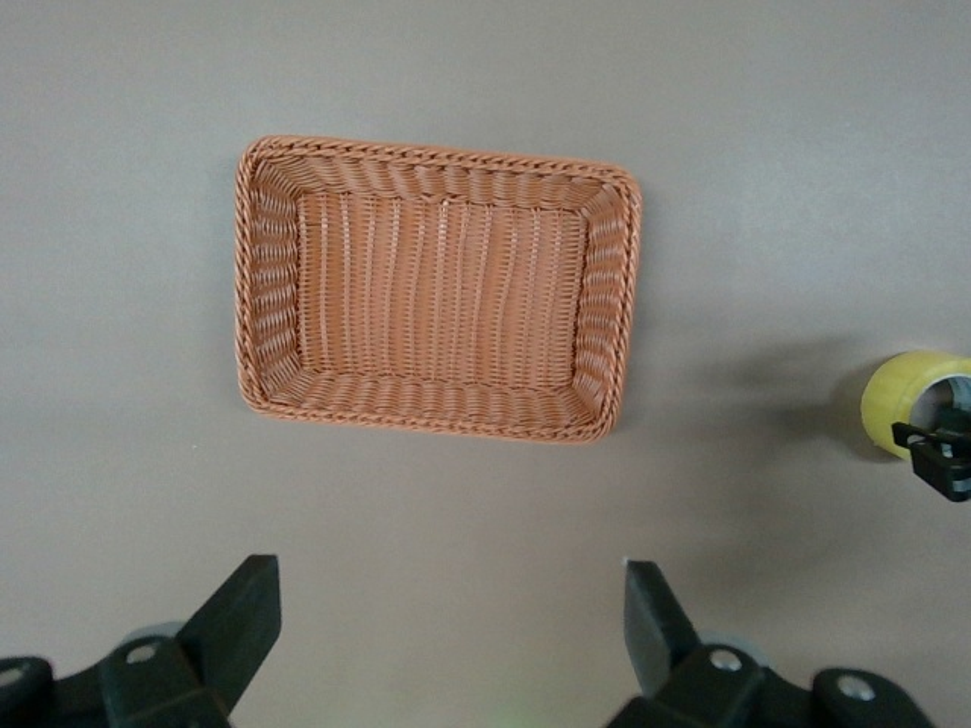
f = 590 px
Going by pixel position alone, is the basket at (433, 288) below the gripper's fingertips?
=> No.
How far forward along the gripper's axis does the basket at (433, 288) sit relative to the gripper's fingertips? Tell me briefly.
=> Approximately 41.0 cm.
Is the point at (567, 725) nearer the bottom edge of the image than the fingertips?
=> Yes.
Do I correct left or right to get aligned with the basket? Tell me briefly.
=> Left for the basket.
